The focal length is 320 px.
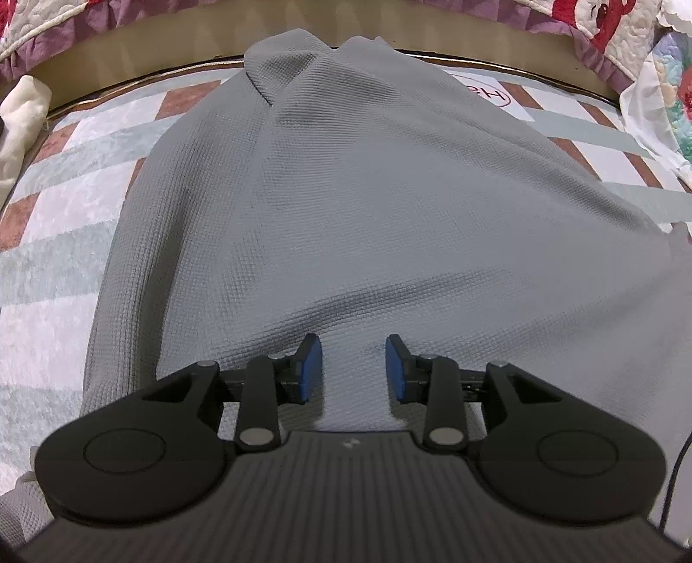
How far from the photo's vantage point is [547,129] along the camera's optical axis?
31.6cm

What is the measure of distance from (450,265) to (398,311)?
1.70 inches

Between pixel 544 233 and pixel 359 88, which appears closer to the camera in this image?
pixel 544 233

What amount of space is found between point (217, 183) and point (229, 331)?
0.099m

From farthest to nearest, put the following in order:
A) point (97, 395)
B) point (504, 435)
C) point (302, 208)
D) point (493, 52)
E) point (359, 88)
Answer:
point (493, 52) → point (359, 88) → point (302, 208) → point (97, 395) → point (504, 435)

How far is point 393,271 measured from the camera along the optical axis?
0.559 ft

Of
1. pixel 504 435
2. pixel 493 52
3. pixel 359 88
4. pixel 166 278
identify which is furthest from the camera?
pixel 493 52

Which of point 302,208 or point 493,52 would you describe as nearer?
point 302,208

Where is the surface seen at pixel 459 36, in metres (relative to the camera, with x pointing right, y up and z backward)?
(0.160, 0.334, -0.359)

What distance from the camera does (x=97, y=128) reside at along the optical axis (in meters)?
0.264

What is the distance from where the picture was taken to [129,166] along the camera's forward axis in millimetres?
230

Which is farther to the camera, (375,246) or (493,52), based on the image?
(493,52)

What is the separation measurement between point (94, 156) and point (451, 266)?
13.53 inches

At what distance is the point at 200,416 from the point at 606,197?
32.4cm

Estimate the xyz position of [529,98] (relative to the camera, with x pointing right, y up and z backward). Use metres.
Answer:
(0.255, 0.237, -0.356)

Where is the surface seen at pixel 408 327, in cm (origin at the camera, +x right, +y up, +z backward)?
(3.0, -3.0, -15.7)

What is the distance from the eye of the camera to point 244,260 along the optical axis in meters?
0.165

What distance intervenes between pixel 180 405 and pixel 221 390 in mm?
22

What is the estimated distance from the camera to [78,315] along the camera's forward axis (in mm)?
160

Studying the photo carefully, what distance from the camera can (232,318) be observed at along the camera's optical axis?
0.148 meters

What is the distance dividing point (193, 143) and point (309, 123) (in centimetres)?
8.4

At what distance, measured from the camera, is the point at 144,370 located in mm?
125

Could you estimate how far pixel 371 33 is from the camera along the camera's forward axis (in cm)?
35.2
